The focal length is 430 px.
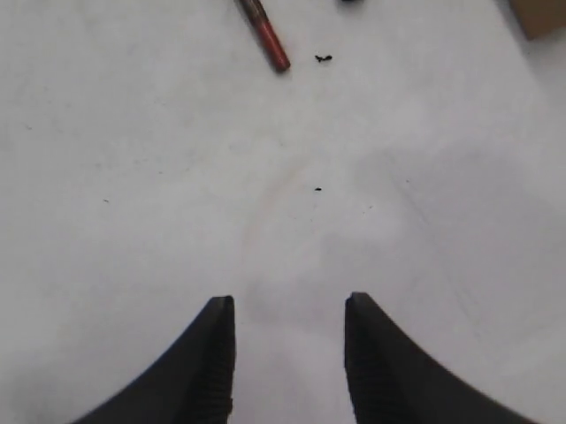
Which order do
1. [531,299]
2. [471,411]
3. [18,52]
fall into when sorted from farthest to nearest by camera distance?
1. [531,299]
2. [18,52]
3. [471,411]

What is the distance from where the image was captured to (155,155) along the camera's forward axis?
9.04 inches

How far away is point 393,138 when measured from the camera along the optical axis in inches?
10.03

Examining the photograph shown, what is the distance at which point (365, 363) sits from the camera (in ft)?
0.32

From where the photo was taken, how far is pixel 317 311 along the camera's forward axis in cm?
25.1

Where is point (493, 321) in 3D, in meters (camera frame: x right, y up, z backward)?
(0.128, -0.081, -0.274)

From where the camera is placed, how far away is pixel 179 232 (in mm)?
233

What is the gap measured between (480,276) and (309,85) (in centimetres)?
15.8

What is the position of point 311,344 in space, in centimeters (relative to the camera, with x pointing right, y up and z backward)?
(1.2, -8.8, -25.1)

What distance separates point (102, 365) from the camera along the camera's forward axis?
0.750ft

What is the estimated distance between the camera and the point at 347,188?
0.822 ft

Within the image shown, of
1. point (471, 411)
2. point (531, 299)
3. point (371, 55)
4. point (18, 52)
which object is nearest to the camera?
point (471, 411)

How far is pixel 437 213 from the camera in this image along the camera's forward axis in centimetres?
26.2

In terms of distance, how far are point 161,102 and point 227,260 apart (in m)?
0.09

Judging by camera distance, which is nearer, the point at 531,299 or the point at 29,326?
the point at 29,326

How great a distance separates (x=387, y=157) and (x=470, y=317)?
113 mm

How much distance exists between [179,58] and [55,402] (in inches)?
7.48

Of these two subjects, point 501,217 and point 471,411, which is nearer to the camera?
point 471,411

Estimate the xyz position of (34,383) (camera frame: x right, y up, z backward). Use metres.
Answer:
(-0.131, -0.097, -0.222)

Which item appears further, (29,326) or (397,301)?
(397,301)

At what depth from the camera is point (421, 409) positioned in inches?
2.66

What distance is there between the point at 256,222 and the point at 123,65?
107 mm
